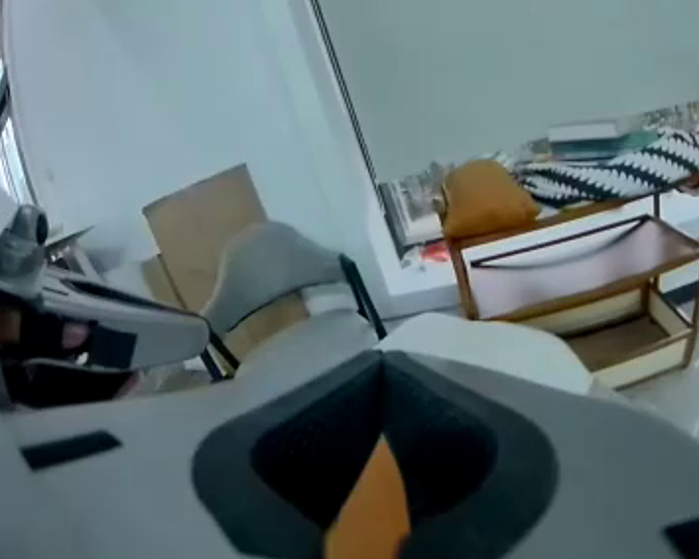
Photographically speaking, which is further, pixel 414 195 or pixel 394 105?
pixel 414 195

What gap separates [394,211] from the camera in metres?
1.21

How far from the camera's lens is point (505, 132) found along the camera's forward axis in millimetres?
848

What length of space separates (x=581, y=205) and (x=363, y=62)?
84.0cm

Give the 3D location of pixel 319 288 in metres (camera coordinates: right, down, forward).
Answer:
(-0.113, 0.035, 1.164)

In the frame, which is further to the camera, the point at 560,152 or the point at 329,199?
the point at 329,199

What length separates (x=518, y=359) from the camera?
1.891 ft

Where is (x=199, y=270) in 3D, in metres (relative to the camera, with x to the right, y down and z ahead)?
(-0.642, -0.020, 1.248)

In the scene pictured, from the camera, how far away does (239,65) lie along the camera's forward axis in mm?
816

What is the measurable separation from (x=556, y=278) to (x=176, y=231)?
1383mm

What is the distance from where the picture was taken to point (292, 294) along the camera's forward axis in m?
1.19

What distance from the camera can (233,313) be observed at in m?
0.99

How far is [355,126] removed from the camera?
3.242ft

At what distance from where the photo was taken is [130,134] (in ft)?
3.56

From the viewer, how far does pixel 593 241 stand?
73.5 centimetres

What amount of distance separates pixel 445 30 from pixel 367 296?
0.90m

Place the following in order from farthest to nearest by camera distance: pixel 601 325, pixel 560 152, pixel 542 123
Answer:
pixel 601 325 → pixel 542 123 → pixel 560 152

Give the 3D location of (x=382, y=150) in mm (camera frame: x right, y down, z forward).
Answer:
(117, -463, 1006)

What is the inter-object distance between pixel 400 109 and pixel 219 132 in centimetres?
66.2

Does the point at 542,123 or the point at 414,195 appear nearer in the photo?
the point at 542,123

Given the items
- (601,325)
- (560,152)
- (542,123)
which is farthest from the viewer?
(601,325)

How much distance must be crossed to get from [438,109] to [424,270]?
1.930ft

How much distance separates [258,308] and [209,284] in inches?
13.92
